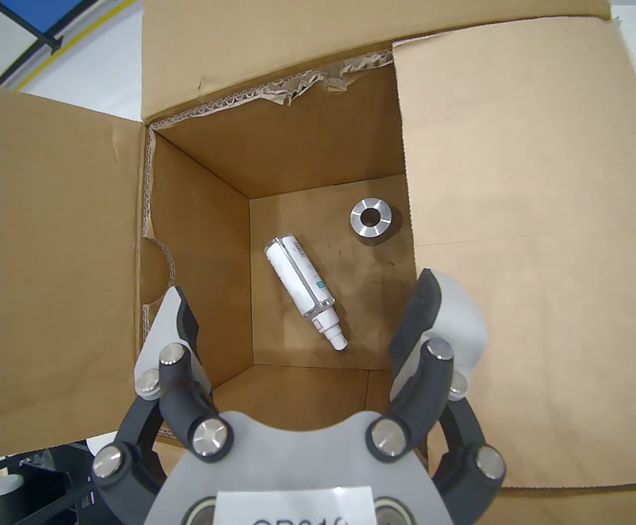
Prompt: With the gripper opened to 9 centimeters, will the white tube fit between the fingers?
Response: Yes.

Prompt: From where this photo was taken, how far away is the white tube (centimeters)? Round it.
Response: 26

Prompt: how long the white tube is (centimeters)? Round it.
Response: 14

